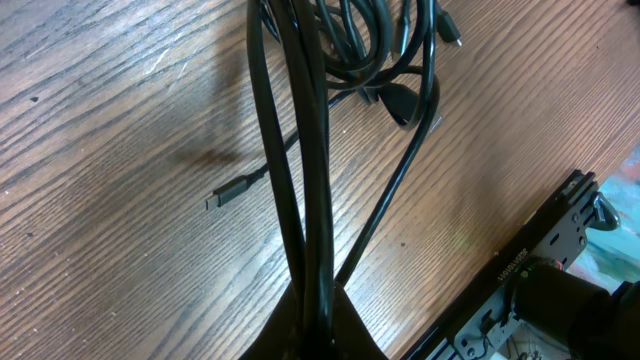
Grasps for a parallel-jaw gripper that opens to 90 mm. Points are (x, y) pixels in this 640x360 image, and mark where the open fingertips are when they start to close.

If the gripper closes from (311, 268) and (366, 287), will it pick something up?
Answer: No

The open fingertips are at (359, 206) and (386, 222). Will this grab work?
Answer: Yes

